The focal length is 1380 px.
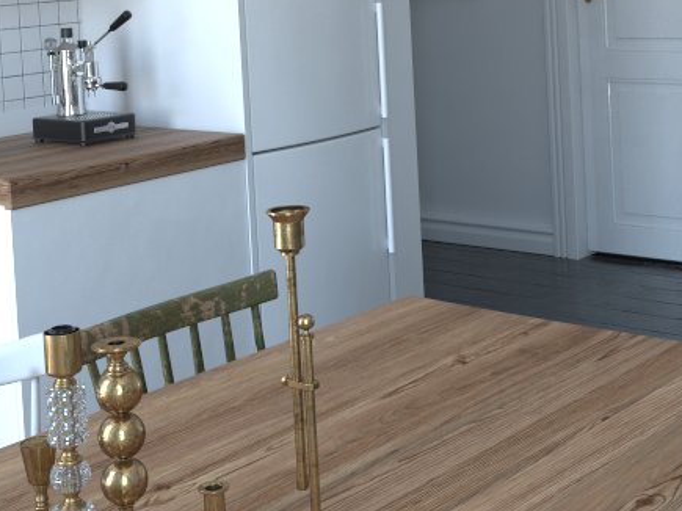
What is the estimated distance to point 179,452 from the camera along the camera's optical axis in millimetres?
2010

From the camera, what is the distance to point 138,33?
13.6ft

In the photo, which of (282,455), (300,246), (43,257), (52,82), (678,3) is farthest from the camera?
(678,3)

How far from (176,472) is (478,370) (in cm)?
56

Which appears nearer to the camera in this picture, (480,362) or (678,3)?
(480,362)

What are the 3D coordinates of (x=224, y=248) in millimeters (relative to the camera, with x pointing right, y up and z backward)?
(-321, 24, -3926)

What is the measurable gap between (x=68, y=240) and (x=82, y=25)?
3.44 ft

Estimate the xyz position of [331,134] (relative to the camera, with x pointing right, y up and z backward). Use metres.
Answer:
(-0.03, 0.36, -4.16)

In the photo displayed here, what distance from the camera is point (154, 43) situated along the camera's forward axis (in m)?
4.10

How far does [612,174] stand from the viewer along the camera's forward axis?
583cm

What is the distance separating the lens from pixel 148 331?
2.38 meters

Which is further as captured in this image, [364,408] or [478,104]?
[478,104]

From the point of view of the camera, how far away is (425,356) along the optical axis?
2.36 m

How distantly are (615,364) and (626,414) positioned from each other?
231 mm

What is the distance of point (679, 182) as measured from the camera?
562cm

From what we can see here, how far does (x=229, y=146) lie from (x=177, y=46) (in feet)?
1.25

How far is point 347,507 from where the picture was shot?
1.79 metres

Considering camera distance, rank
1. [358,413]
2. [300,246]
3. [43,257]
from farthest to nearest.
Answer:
[43,257], [358,413], [300,246]

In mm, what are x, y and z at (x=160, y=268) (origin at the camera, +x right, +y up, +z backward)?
(-476, -30, -3757)

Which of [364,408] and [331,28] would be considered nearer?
[364,408]

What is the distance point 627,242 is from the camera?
585 centimetres

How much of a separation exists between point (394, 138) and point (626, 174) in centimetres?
161

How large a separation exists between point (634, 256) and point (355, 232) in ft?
7.03
